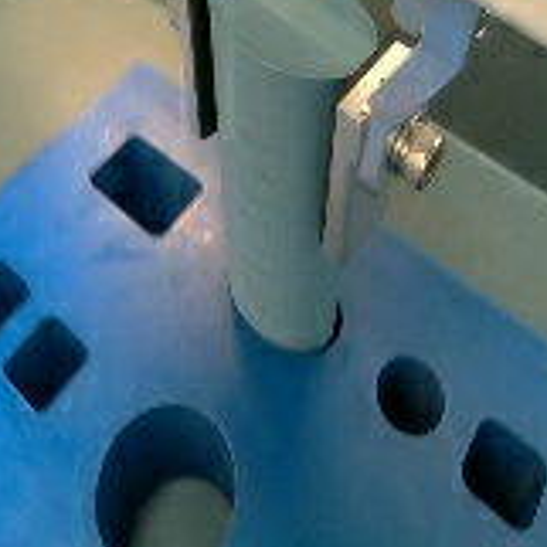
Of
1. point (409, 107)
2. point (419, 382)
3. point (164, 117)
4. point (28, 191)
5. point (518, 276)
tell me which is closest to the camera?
point (409, 107)

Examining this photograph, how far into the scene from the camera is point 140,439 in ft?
0.592

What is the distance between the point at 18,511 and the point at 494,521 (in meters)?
0.143

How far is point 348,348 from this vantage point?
0.608 feet

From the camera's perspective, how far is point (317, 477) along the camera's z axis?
164 millimetres

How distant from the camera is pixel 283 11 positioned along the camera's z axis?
12.4 centimetres

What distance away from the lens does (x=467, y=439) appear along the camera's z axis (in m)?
0.171

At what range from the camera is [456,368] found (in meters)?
0.183

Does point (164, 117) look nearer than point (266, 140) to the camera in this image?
No

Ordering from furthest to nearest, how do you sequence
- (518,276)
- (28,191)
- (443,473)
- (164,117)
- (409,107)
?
(518,276), (164,117), (28,191), (443,473), (409,107)

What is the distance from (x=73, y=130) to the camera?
233 millimetres

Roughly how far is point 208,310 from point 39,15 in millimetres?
263

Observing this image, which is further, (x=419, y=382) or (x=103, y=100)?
(x=103, y=100)

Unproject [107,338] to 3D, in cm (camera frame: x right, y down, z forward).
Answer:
(-5.9, 1.7, 18.5)

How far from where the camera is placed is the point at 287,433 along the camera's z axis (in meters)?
0.170

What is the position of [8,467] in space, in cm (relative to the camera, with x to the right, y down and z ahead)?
(-8.3, 4.6, 16.2)

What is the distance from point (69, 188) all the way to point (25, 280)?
3.7cm

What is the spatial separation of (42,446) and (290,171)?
104 mm

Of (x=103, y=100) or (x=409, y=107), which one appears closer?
(x=409, y=107)

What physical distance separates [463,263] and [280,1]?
0.569 feet

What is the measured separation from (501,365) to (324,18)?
0.369ft

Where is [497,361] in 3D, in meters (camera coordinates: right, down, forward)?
(0.077, 0.023, 0.184)

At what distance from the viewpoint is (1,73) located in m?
0.330
